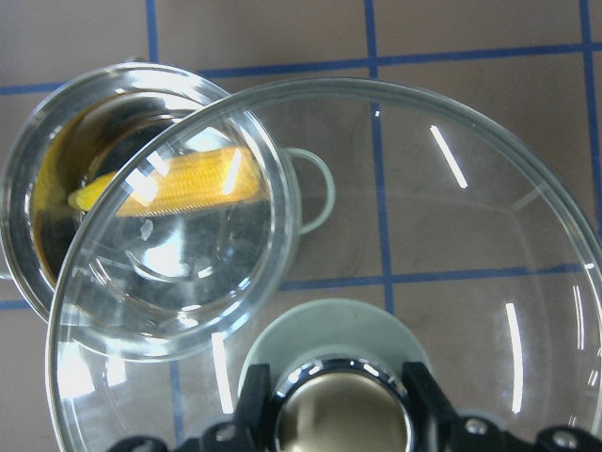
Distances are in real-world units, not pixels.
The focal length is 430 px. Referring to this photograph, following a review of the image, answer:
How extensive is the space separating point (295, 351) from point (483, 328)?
0.38 metres

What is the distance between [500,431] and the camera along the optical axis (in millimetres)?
109

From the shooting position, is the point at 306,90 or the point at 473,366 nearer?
the point at 306,90

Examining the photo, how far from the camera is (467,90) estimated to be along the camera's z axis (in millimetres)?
475

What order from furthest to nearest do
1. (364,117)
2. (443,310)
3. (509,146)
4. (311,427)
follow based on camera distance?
(443,310) → (364,117) → (509,146) → (311,427)

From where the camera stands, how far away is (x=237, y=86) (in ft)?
1.57

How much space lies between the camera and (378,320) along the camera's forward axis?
161 mm

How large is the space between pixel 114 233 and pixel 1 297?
36.5cm

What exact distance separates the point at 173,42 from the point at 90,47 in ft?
0.30

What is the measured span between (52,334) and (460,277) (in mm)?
397

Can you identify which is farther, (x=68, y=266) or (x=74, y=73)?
(x=74, y=73)

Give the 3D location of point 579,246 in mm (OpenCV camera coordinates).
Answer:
(134, 11, 213)

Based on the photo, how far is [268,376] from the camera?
0.15 metres

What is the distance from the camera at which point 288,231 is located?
0.33 metres

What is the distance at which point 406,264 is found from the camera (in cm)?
48.0

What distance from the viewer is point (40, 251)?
389 mm

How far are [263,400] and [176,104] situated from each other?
0.32 meters

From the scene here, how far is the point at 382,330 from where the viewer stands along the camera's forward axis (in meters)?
0.16

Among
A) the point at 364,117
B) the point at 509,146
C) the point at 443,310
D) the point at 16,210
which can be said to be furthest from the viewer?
the point at 443,310

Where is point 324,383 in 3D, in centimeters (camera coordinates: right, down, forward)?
(0.6, 4.9, 13.3)

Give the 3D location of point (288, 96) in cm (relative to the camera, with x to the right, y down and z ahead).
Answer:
(-0.9, -6.2, 21.3)

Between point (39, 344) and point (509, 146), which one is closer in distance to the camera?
point (509, 146)

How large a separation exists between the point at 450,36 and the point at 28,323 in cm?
56.6
